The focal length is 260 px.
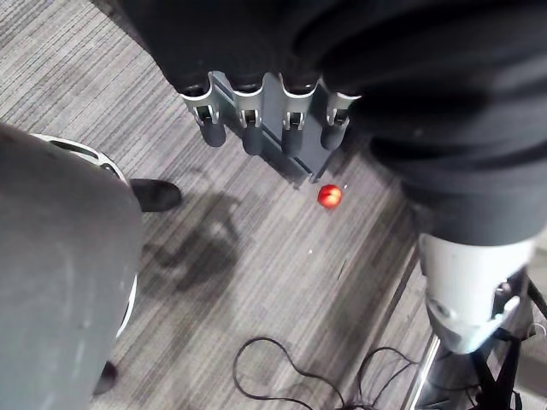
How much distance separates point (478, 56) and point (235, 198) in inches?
22.55

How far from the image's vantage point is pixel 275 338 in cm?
64.6

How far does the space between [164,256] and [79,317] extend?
448 millimetres

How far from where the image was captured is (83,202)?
13.2cm

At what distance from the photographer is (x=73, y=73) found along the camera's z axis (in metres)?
0.484

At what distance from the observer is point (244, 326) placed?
0.617 m

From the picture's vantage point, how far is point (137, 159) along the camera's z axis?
1.718 ft

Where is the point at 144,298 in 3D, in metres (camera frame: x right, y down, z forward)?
(-0.287, 0.179, 0.541)

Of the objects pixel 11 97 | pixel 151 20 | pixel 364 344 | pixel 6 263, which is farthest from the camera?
pixel 364 344

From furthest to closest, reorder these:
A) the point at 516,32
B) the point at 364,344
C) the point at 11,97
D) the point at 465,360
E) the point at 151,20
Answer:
the point at 465,360
the point at 364,344
the point at 11,97
the point at 151,20
the point at 516,32

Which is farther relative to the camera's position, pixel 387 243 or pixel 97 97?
pixel 387 243

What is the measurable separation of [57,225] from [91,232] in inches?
0.70

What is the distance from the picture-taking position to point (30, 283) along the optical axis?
0.108 m

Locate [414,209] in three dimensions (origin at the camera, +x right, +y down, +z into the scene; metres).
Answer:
(0.042, -0.001, 0.081)

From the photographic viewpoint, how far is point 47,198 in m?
0.115

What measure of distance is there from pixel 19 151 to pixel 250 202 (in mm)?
507

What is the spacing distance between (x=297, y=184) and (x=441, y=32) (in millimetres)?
609

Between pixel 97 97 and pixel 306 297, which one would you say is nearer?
pixel 97 97

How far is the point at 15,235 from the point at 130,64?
54.9cm

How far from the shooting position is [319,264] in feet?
2.233

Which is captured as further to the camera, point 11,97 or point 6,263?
point 11,97

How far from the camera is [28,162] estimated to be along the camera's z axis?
0.109 m

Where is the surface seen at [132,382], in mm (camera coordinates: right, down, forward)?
(-308, 351, 536)
